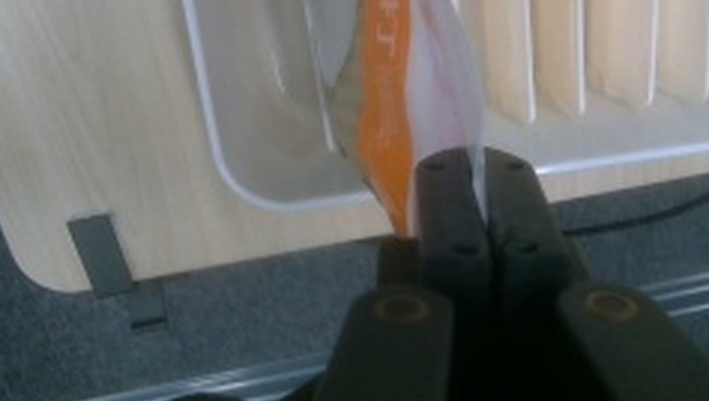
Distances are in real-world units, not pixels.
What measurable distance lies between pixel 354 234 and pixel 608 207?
0.83 metres

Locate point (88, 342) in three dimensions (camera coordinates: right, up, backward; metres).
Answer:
(-0.421, -0.225, -1.093)

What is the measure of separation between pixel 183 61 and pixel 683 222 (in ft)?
3.31

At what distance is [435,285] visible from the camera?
0.266 feet

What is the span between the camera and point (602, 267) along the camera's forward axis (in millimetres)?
1110

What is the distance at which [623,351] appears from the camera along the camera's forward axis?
0.06 m

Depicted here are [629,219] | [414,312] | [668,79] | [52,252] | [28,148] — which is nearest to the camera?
[414,312]

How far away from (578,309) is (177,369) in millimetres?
1135

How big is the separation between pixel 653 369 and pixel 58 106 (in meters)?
0.31

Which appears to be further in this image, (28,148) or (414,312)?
(28,148)

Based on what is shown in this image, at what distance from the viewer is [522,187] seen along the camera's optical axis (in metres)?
0.10

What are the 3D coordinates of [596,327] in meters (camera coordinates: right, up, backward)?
(0.025, -0.013, -0.067)

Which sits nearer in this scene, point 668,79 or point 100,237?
point 668,79

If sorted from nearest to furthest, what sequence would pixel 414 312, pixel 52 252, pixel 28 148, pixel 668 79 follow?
1. pixel 414 312
2. pixel 668 79
3. pixel 28 148
4. pixel 52 252

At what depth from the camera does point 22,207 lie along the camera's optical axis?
0.33 meters

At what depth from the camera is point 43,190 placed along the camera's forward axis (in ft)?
1.08

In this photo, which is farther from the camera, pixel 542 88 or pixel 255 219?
pixel 255 219

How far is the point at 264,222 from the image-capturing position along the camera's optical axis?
344 mm

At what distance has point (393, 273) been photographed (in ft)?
0.29

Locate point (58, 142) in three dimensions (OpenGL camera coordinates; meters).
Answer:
(-0.140, 0.028, -0.321)

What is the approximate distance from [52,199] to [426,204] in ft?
0.94

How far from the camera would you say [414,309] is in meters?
0.07
